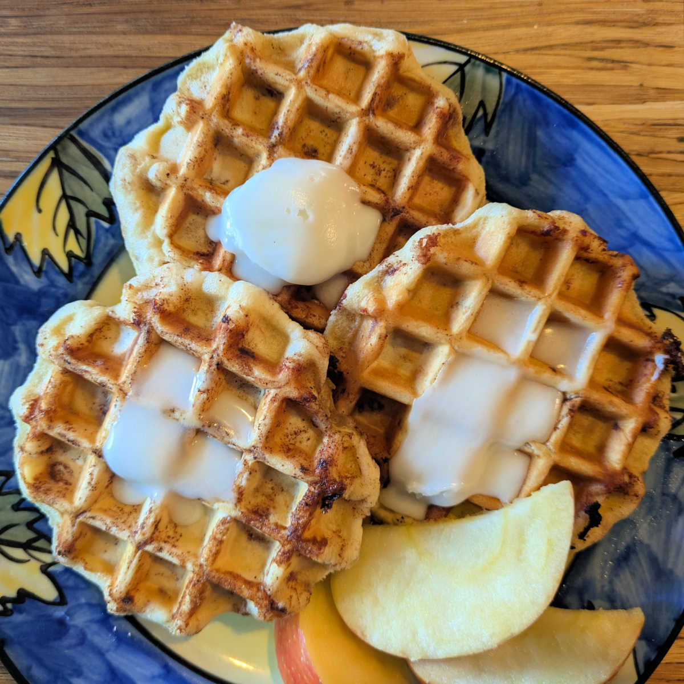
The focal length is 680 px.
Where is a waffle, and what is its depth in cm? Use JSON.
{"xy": [294, 119], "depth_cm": 19.4}
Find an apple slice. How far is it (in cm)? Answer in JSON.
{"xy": [458, 577], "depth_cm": 18.3}
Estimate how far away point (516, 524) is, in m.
0.177
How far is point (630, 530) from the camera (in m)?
0.207
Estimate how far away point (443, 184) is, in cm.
20.6
